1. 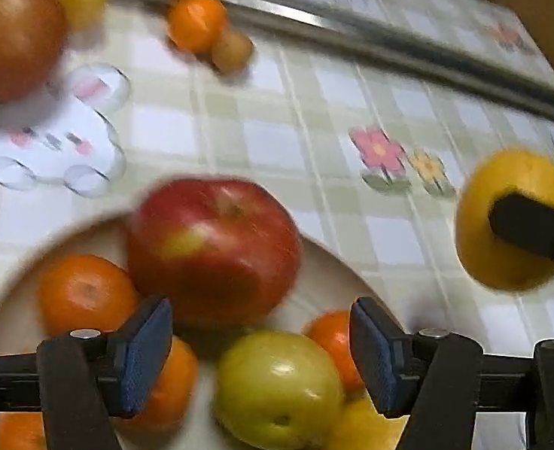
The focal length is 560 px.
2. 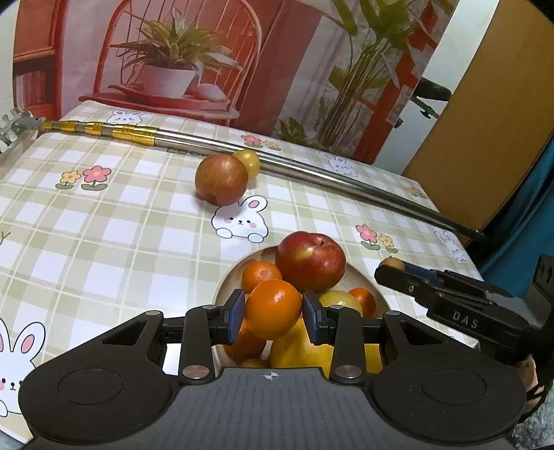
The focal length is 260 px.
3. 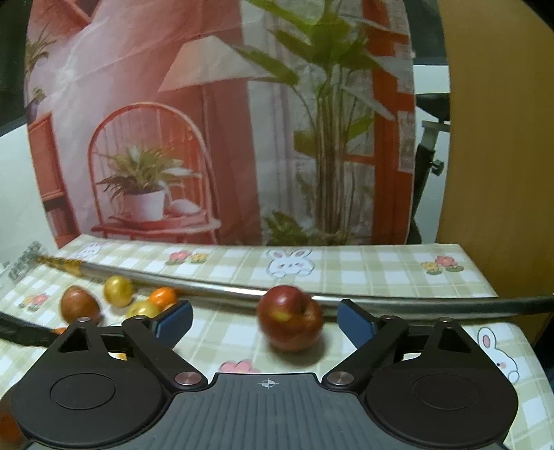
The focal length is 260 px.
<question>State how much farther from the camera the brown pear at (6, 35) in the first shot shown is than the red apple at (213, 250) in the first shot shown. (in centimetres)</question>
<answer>about 3.3 centimeters</answer>
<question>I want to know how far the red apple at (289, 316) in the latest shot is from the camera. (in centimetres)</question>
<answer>about 22.5 centimeters</answer>
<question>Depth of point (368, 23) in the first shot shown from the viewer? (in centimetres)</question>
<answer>about 39.4 centimeters</answer>
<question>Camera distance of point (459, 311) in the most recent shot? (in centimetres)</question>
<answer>about 23.4 centimeters</answer>
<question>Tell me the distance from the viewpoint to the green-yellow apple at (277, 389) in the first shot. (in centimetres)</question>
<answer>about 18.5 centimeters</answer>
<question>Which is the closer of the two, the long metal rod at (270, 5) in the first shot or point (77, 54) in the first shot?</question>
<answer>point (77, 54) in the first shot</answer>
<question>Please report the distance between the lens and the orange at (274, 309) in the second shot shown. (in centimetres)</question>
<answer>about 12.9 centimeters</answer>
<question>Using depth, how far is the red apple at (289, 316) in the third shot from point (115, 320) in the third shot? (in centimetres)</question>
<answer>about 24.5 centimeters</answer>
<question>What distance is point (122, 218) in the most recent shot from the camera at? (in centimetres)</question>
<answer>about 70.4 centimeters</answer>
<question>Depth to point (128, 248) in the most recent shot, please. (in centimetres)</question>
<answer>about 50.7 centimeters</answer>
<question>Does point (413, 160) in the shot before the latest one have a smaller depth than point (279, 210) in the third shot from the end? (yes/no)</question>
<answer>no</answer>
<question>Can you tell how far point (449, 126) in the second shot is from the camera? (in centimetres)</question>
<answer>about 55.8 centimeters</answer>
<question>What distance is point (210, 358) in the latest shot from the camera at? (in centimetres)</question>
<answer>about 25.2 centimeters</answer>
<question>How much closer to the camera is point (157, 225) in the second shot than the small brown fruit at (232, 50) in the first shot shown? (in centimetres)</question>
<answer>5.5 centimeters</answer>
